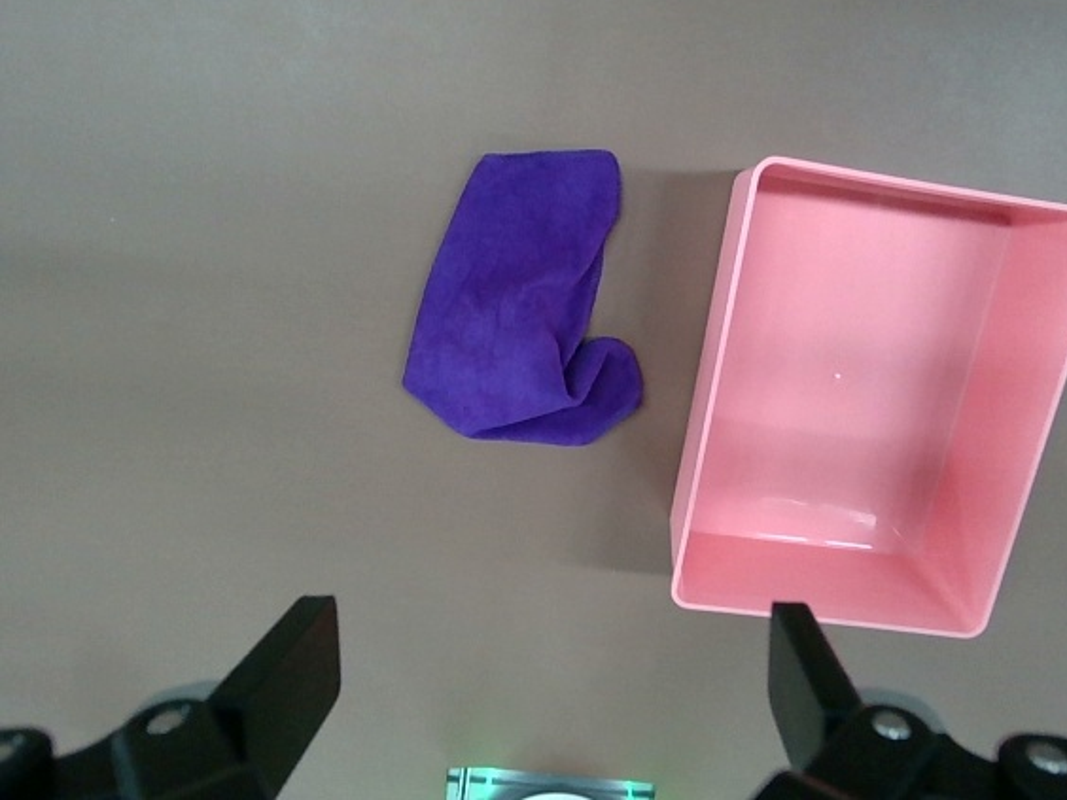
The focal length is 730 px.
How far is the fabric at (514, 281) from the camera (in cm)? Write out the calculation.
True size ~ 22.1 cm
Edges: (506, 156), (526, 439)
Apparent size = sqrt((526 - 506)**2 + (439 - 156)**2) = 284 px
Depth = focal length * true size / apparent size = 730 * 22.1 / 284 = 56.8 cm
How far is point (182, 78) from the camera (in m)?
0.52
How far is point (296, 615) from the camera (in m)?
0.14
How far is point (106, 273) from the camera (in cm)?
55.6
